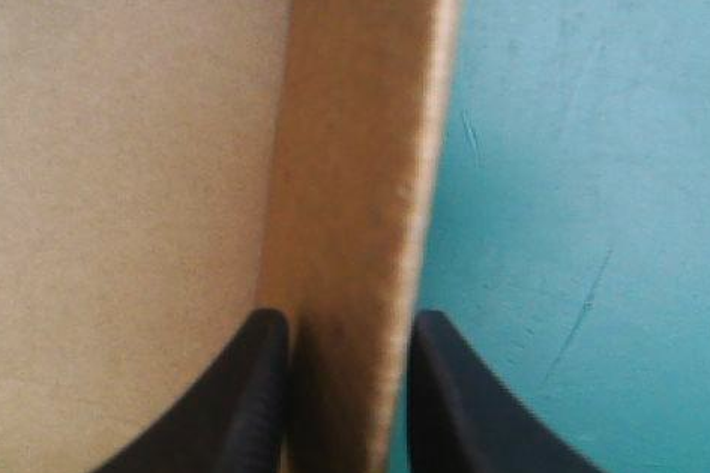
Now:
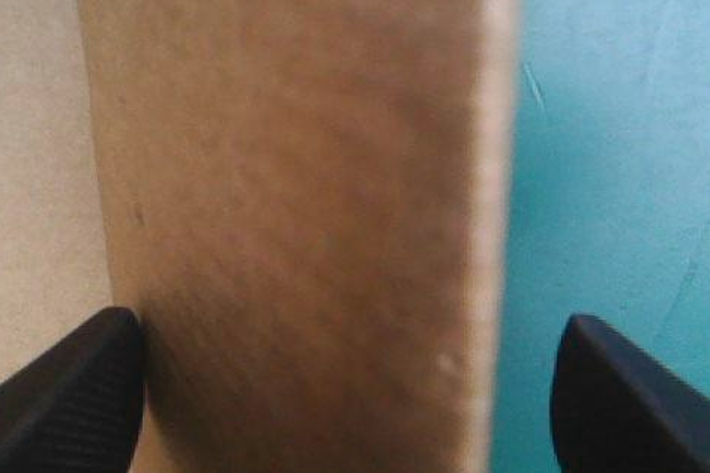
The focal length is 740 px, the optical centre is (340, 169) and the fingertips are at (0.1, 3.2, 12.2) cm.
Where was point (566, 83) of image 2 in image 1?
[497, 130]
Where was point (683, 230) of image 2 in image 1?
[583, 265]
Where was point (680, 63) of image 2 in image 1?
[589, 123]
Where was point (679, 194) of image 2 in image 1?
[580, 233]
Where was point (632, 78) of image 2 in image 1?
[550, 132]
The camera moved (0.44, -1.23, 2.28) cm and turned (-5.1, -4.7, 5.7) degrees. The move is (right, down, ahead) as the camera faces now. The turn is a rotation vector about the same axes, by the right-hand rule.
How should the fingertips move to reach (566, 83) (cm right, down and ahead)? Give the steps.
Match in image 1: (497, 130)
Lens distortion: small
Corrected for the turn = (497, 130) rotated by (5.1, 4.7, -5.7) degrees = (555, 43)
Disparity in y = 43 − 83 = -40 px
Pixels from centre = 43 − 169 = -126 px
Depth = (focal length × move down − pixels from centre × move ahead) ÷ disparity = (740 × (-1.23) − (-126) × 2.28) ÷ (-40) = (-910.2 − (-287.28)) ÷ (-40) = -622.92 ÷ (-40) = 15.6 cm
Right of the camera = (x − centre x) × depth ÷ focal length = (566 − 340) × 15.6 ÷ 740 = 4.8 cm
Down from the camera = (y − centre y) × depth ÷ focal length = (83 − 169) × 15.6 ÷ 740 = -1.8 cm
From the fingertips = (right, down, depth) − fingertips = (4.8, -1.8, 15.6) − (0.1, 3.2, 12.2) = (4.7, -5.0, 3.4) cm
Would the fingertips close on that exact spot? no
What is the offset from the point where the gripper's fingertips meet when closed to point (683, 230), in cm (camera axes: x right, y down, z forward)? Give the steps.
Match in image 1: (583, 265)
Lens distortion: small
Corrected for the turn = (583, 265) rotated by (5.1, 4.7, -5.7) degrees = (656, 172)
Disparity in y = 172 − 230 = -58 px
Pixels from centre = 172 − 169 = 3 px
Depth = (focal length × move down − pixels from centre × move ahead) ÷ disparity = (740 × (-1.23) − 3 × 2.28) ÷ (-58) = (-910.2 − 6.84) ÷ (-58) = -917.04 ÷ (-58) = 15.8 cm
Right of the camera = (x − centre x) × depth ÷ focal length = (683 − 340) × 15.8 ÷ 740 = 7.3 cm
Down from the camera = (y − centre y) × depth ÷ focal length = (230 − 169) × 15.8 ÷ 740 = 1.3 cm
From the fingertips = (right, down, depth) − fingertips = (7.3, 1.3, 15.8) − (0.1, 3.2, 12.2) = (7.2, -1.9, 3.6) cm
Would the fingertips close on that exact spot? no
